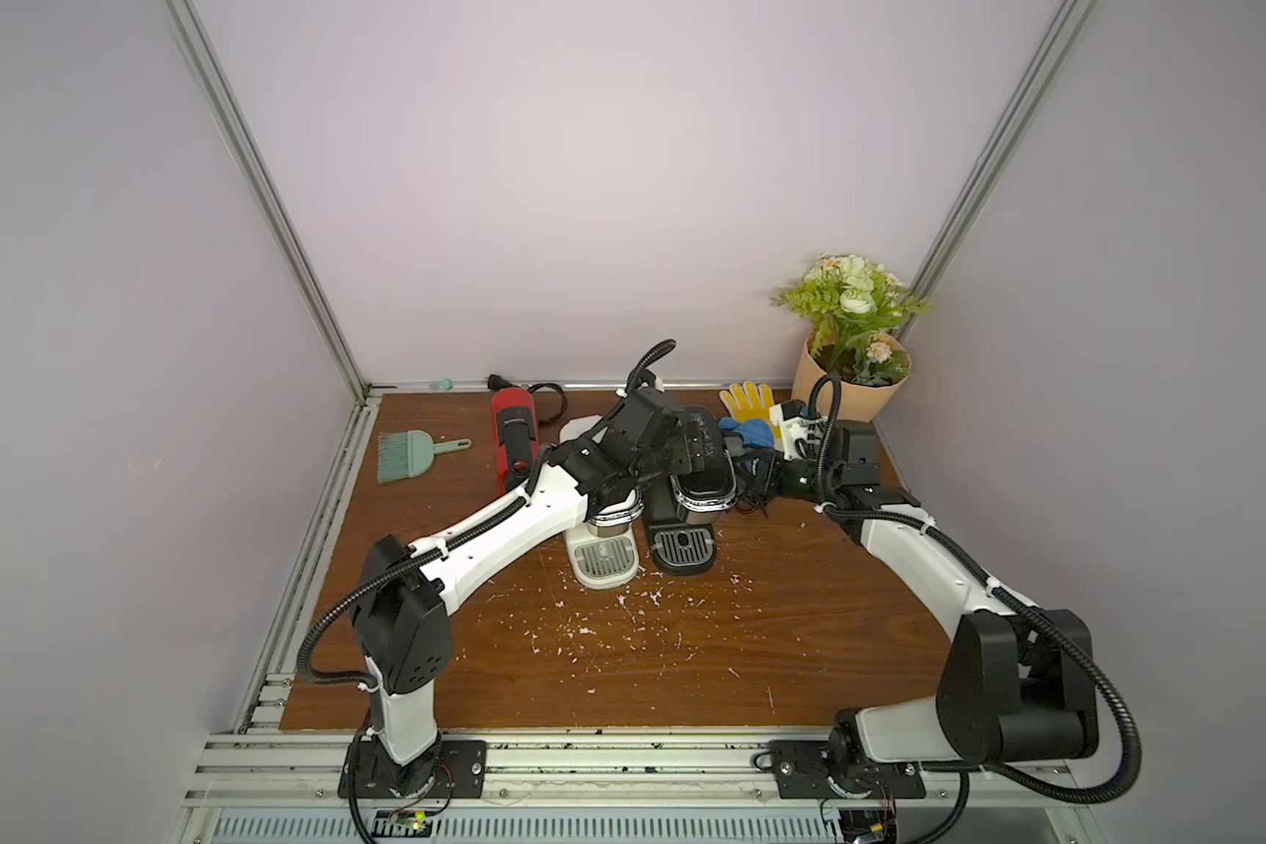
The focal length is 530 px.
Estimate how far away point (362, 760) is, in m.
0.76
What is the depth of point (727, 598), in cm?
91.1
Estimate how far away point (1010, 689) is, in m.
0.42
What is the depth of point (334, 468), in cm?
116.0
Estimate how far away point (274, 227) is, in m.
0.93
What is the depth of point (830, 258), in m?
0.94
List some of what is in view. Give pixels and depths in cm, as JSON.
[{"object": "red coffee machine", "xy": [516, 419], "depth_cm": 91.3}, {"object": "black power cord", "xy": [493, 382], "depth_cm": 124.2}]
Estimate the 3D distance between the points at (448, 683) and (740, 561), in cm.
53.6
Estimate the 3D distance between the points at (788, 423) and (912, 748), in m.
0.42
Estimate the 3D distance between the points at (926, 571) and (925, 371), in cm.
67.2
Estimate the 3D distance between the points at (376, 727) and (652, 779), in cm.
39.5
